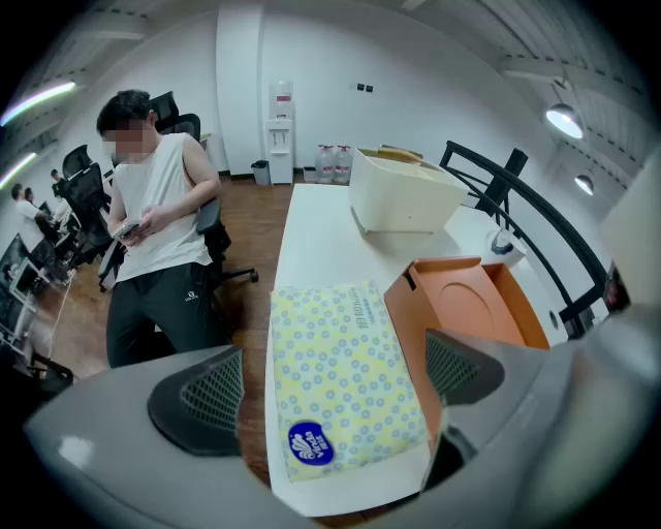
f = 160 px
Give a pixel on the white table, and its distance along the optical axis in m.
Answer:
(311, 223), 0.295 metres
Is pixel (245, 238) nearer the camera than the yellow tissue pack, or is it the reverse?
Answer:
yellow tissue pack
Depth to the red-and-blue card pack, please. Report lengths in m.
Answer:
Red-and-blue card pack not found
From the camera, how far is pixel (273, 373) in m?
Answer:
0.136
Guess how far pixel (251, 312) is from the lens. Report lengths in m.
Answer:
0.813
